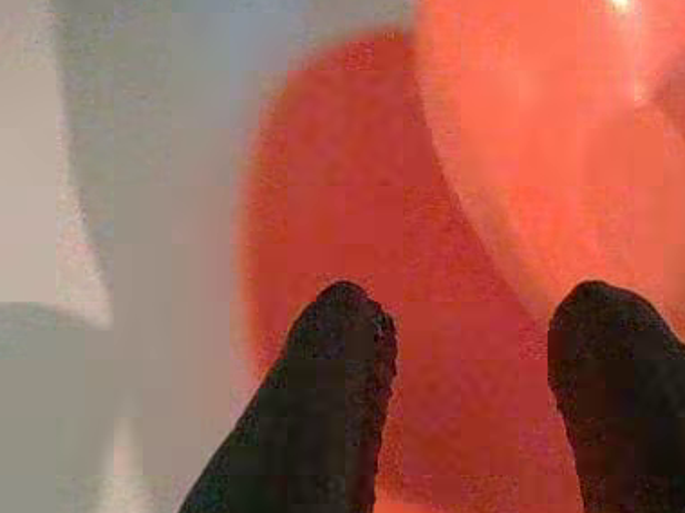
Has the spot at (x=304, y=398) got more than 18cm of space between it and the camera?
No.
The spot at (x=93, y=344) and the spot at (x=626, y=506): which one is nearer to the camera?
The spot at (x=626, y=506).
distance camera the spot at (x=33, y=506)
12.8cm.
What's the camera's distance to the spot at (x=125, y=118)?
19.0cm.
